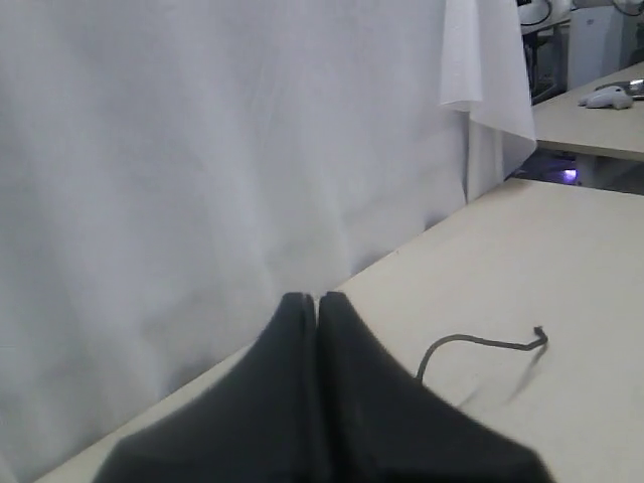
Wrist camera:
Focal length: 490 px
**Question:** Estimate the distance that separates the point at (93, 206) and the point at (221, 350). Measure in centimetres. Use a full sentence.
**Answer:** distance from the point at (93, 206) to the point at (221, 350) is roughly 30.2 cm

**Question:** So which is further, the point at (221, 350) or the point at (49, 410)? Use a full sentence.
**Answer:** Between the point at (221, 350) and the point at (49, 410), the more distant from the lens is the point at (221, 350).

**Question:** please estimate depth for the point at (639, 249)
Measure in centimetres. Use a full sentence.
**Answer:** The distance between the camera and the point at (639, 249) comes out to 84.9 cm.

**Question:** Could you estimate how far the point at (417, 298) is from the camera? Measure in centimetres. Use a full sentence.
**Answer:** From the viewpoint of this photo, the point at (417, 298) is 83.5 cm away.

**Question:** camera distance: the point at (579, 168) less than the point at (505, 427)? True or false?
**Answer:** false

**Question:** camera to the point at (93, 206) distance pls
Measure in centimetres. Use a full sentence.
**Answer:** The point at (93, 206) lies at roughly 61.4 cm from the camera.

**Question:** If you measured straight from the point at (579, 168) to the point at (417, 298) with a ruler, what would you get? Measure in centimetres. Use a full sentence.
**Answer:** The actual distance between the point at (579, 168) and the point at (417, 298) is close to 95.3 cm.

